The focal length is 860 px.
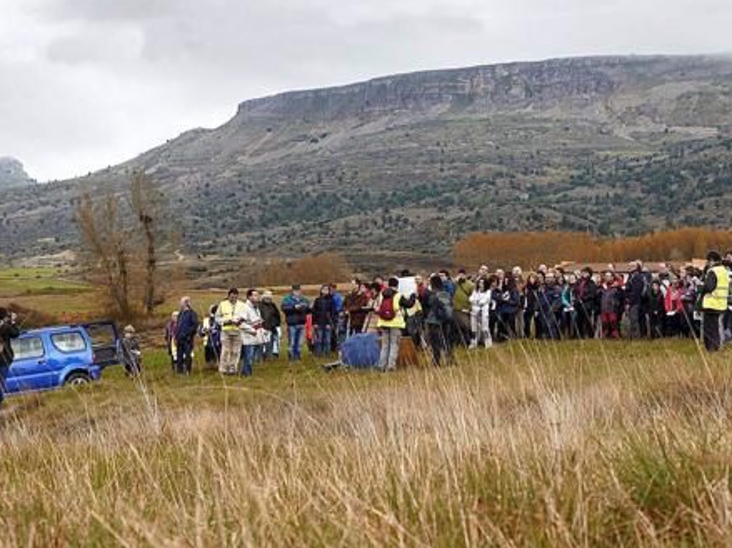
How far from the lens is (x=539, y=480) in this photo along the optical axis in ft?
11.4

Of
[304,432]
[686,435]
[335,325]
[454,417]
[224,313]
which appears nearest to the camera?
[686,435]

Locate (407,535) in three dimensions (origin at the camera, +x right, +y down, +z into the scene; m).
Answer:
(0.14, 0.86, 2.83)

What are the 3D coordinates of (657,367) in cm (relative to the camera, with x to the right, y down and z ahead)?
(328, 105, 967)

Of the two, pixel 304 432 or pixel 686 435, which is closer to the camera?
pixel 686 435

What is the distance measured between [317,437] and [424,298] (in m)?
13.4

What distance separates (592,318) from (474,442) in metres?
16.2

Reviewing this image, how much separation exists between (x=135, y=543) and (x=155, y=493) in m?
1.35

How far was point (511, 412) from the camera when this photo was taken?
638 cm

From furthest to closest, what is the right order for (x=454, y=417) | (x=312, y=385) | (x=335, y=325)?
(x=335, y=325) > (x=312, y=385) > (x=454, y=417)

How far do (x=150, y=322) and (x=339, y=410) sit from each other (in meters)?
48.7

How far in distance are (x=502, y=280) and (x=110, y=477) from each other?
54.8 ft

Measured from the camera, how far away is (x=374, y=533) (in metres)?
2.82

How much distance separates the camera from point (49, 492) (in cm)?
400

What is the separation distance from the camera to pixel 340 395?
10811 millimetres

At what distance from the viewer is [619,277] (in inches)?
783

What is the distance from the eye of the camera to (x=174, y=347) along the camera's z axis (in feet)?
71.6

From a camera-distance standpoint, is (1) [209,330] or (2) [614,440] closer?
(2) [614,440]

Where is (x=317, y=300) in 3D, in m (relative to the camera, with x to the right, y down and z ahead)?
(-1.23, 0.68, 21.91)

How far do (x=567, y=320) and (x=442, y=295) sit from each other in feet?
16.7

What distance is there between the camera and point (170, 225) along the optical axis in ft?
220

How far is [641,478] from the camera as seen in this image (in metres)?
3.51

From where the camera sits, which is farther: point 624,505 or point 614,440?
point 614,440
